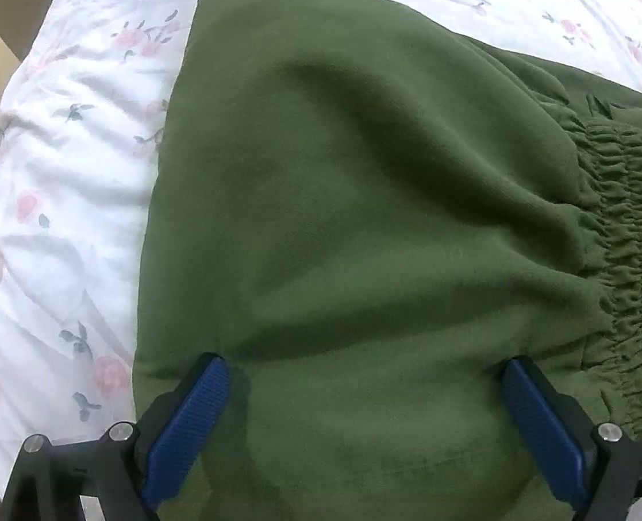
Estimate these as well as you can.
Next: depth of the floral white bedsheet at pixel [75, 213] minus depth of the olive-green fleece pants at pixel [362, 213]. [centimeters]

2.6

Which is nearest the camera out of pixel [242, 460] and pixel [75, 307]?

pixel [242, 460]

Camera-to-pixel [138, 233] range? [centimeters]

14.4

What's the depth to pixel [162, 238]? [centimeters]

12.2

I need to know which is nearer the camera, pixel [566, 328] or pixel [181, 472].

pixel [181, 472]

Pixel [382, 424] — depth? [centimeters]

10.6

